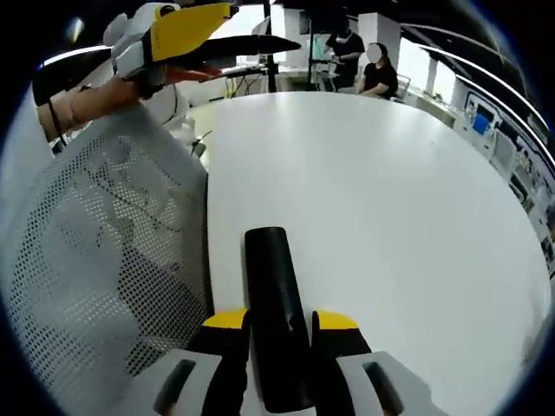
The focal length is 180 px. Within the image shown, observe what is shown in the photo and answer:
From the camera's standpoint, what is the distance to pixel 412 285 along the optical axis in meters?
0.13

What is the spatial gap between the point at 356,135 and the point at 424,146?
0.21 meters

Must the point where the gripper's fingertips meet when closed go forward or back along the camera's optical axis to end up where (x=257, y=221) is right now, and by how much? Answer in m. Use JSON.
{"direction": "forward", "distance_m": 0.053}

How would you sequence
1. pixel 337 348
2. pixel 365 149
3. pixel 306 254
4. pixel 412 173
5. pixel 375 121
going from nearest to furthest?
1. pixel 337 348
2. pixel 306 254
3. pixel 412 173
4. pixel 365 149
5. pixel 375 121

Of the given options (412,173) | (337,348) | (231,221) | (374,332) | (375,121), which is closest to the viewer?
(337,348)

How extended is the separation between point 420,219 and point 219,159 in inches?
11.48

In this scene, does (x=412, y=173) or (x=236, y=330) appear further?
(x=412, y=173)

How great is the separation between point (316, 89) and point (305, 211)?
7.123 feet

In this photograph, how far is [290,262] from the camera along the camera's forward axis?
13.2 cm

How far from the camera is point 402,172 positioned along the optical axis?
0.24 m

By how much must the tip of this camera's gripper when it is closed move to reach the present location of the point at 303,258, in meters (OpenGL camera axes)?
(0.009, 0.025, -0.026)

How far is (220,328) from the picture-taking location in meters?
0.08

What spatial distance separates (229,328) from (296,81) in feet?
8.04

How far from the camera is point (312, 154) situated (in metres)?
0.26

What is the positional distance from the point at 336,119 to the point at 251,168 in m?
0.28

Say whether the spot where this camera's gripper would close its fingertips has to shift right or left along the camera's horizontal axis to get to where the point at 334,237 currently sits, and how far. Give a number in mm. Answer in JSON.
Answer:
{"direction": "right", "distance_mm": 40}

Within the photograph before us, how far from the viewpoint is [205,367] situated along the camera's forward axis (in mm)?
48

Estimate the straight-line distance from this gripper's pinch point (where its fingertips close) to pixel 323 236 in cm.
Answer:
6.6

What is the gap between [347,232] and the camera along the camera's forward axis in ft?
0.56

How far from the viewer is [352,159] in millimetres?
250

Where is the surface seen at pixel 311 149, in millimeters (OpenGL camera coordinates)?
(51, 116, -268)

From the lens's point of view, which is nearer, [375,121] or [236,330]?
[236,330]

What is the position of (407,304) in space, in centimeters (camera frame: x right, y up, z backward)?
(11.1, -7.1, -11.9)

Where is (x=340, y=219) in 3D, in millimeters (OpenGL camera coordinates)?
(62, 3, -179)

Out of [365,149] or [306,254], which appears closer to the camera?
[306,254]

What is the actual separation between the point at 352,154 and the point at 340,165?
4.7 cm

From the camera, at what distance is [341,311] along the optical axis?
4.85 inches
